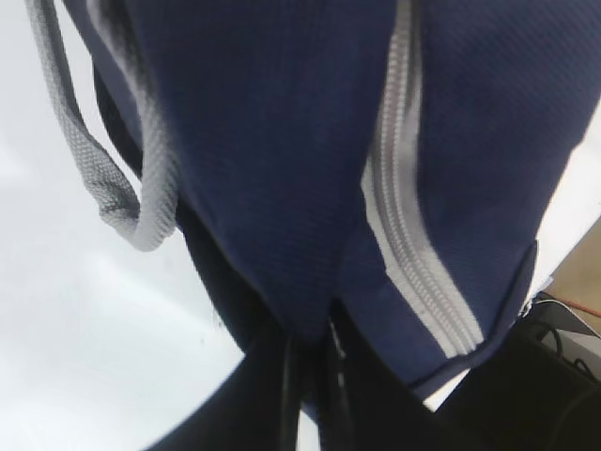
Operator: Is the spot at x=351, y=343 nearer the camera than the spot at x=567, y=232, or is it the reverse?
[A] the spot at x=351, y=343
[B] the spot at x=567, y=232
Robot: [A]
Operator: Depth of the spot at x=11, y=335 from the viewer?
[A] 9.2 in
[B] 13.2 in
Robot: [B]
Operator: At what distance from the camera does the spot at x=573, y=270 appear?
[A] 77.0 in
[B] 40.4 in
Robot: [B]
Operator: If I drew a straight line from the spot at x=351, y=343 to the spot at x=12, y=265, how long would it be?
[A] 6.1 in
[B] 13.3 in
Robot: [B]
